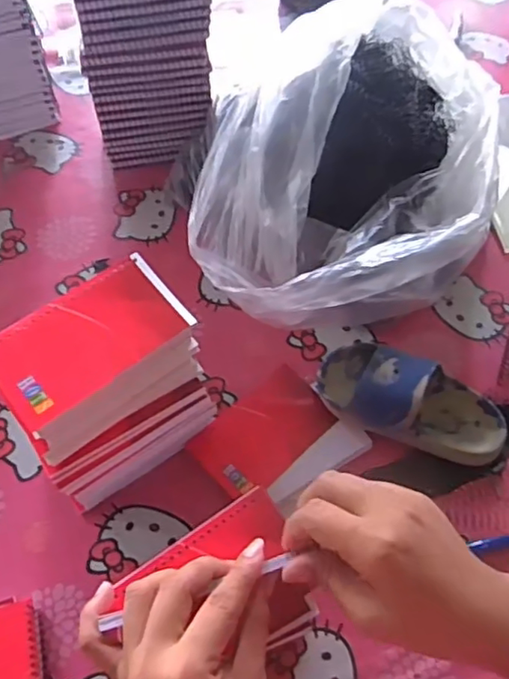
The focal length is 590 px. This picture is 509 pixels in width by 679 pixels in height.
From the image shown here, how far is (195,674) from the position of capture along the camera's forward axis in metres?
0.279

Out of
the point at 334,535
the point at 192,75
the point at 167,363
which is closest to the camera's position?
the point at 334,535

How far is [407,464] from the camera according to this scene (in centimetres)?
54.2

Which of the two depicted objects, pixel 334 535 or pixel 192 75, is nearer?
pixel 334 535

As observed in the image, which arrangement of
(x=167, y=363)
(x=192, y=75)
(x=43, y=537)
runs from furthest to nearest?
(x=192, y=75) → (x=43, y=537) → (x=167, y=363)

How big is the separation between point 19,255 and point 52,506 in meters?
0.296

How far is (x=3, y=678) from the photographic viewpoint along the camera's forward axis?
1.466ft

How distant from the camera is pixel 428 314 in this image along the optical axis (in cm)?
63.9

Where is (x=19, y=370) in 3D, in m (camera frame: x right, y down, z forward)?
(-0.163, 0.021, 0.407)

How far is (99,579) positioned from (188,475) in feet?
0.380

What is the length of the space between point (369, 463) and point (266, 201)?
0.259 metres

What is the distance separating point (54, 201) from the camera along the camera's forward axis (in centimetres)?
70.7

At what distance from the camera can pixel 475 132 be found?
1.888ft

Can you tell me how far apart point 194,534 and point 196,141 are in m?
0.442

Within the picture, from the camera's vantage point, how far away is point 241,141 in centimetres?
57.5

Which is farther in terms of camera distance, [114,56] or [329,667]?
[114,56]

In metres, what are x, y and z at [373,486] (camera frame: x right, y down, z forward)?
(0.066, 0.083, 0.328)

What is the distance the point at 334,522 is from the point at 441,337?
37.3 centimetres

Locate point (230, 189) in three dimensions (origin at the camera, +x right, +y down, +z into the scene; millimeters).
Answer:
(-22, -142, 561)

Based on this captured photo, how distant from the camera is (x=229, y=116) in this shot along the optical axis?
1.898 ft

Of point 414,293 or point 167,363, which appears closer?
point 167,363

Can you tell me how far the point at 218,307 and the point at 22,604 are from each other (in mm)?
335

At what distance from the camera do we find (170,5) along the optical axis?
586 mm
